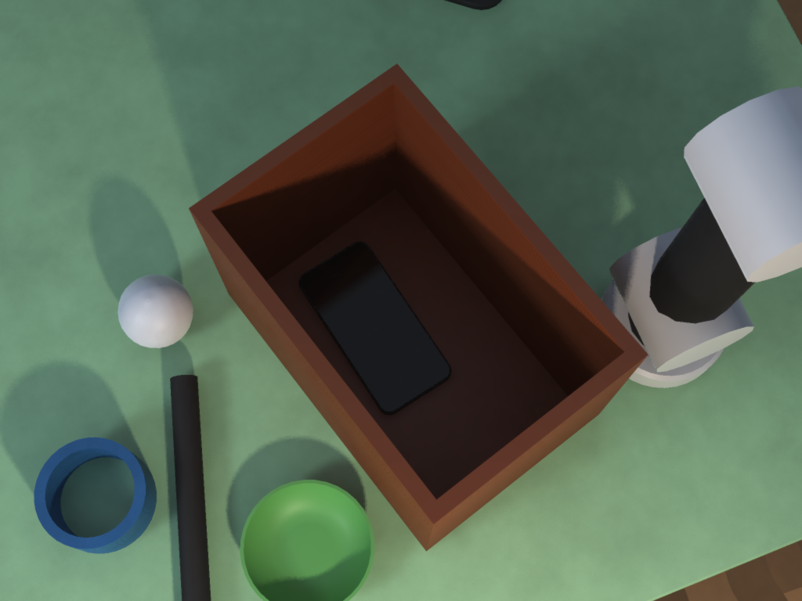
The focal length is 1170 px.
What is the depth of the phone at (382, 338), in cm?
110.7
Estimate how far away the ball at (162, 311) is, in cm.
101.4
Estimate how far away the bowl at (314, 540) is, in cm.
100.3
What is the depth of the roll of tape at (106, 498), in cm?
98.6
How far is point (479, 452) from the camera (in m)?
1.054
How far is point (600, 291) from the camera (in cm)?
110.2
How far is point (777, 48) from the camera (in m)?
1.177
